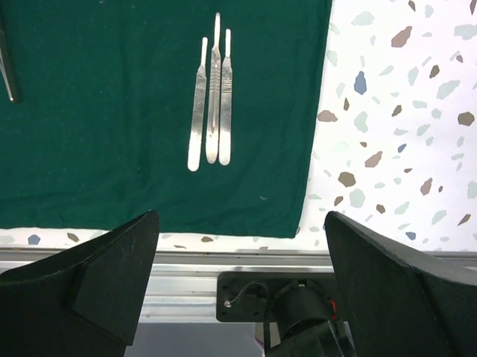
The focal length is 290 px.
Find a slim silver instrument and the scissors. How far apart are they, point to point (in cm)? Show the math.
Slim silver instrument: at (201, 78), depth ≈ 26.9 cm
Scissors: at (13, 97), depth ≈ 26.0 cm
Difference across the image ≈ 16.9 cm
Depth difference = 26.9 − 26.0 = 0.9 cm
Straight-line distance = √(difference across the image² + depth difference²) = √(16.9² + 0.9²) = 16.9 cm
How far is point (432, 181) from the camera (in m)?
0.33
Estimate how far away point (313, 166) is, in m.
0.31
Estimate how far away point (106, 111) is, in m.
0.27
